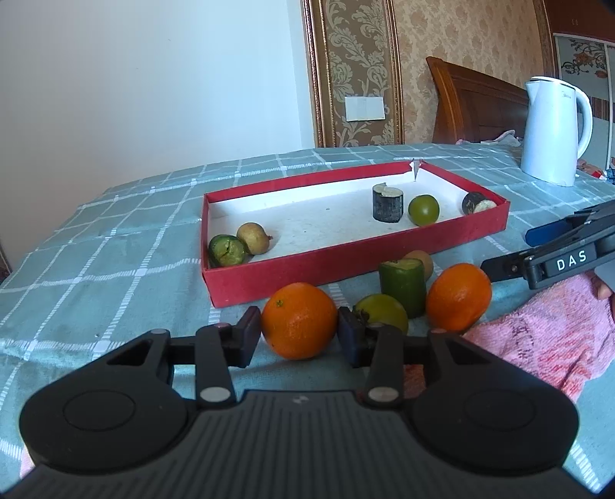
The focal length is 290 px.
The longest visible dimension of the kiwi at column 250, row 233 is 3cm.
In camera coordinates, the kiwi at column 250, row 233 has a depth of 25cm.
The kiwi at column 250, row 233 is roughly 2cm across.
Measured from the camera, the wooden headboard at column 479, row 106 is 112cm away.
